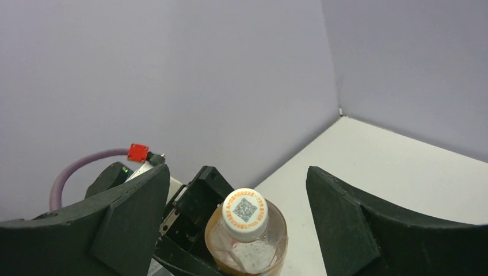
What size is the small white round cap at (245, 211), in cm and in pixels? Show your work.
True size ≈ 3.4 cm
Edges: (245, 188), (245, 241)
Size in the image = 241 − 188 = 53 px
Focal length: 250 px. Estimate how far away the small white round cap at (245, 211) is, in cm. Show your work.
Distance from the camera = focal length × true size / size in the image = 250 × 3.4 / 53 = 16.0 cm
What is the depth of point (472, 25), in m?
0.512
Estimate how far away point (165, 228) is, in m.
0.268
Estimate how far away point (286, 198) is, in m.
0.786
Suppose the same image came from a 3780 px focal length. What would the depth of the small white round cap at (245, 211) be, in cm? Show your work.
Distance from the camera = focal length × true size / size in the image = 3780 × 3.4 / 53 = 242.5 cm
